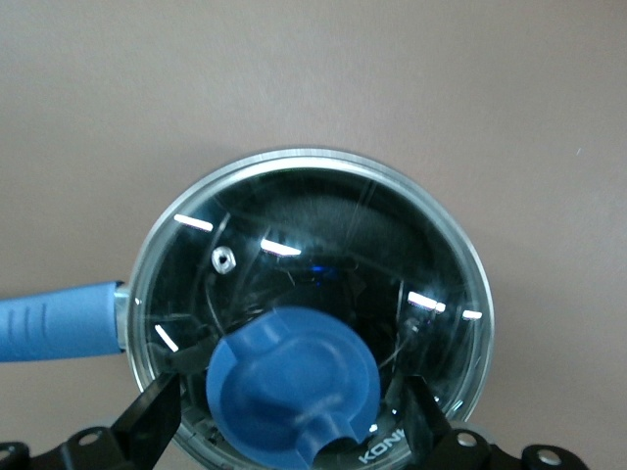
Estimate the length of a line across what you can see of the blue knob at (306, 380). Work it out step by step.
Physical size ≈ 6.0 cm
Edges: (218, 427), (368, 348)
Size in the image = √((368 - 218)² + (427 - 348)²) = 170 px
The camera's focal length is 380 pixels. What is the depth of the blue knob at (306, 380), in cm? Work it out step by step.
Depth = focal length · physical size / size in the image = 380 · 6.0 / 170 = 13.4 cm
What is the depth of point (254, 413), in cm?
13.6
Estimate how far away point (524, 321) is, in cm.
26.5
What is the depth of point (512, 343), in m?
0.267
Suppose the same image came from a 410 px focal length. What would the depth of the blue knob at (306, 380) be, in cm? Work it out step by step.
Depth = focal length · physical size / size in the image = 410 · 6.0 / 170 = 14.5 cm
